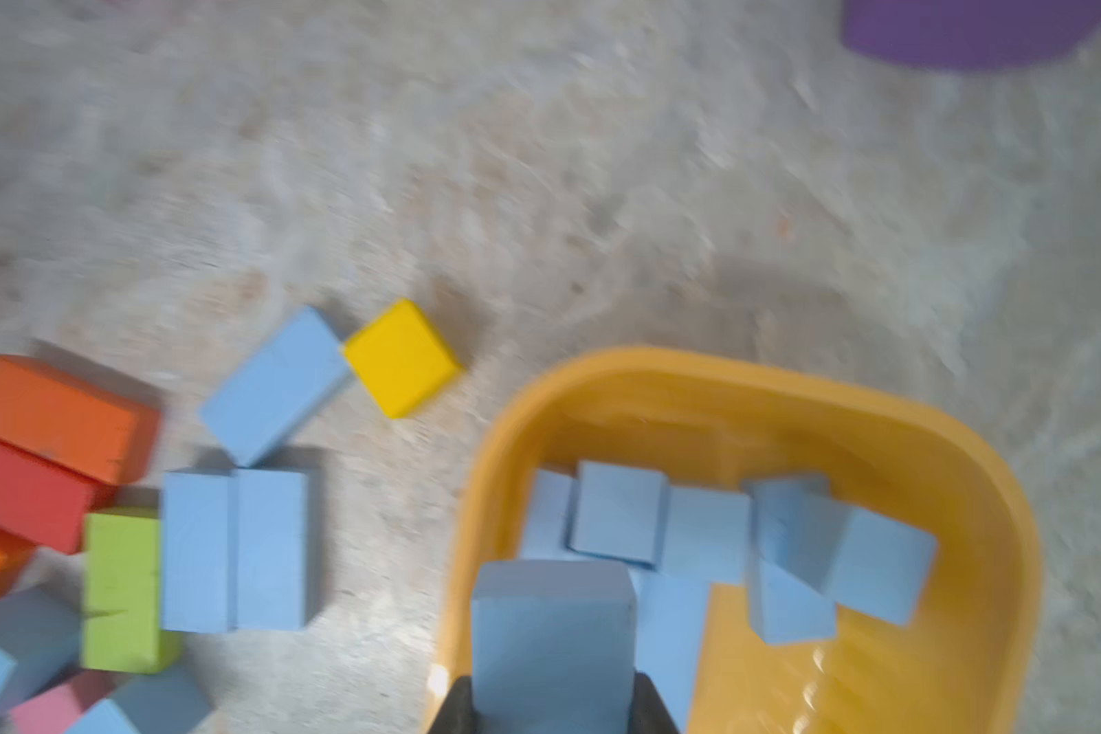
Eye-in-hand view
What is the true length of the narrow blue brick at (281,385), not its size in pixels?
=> About 61 millimetres.
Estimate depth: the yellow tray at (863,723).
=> About 174 millimetres.
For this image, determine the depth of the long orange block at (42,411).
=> About 184 millimetres.
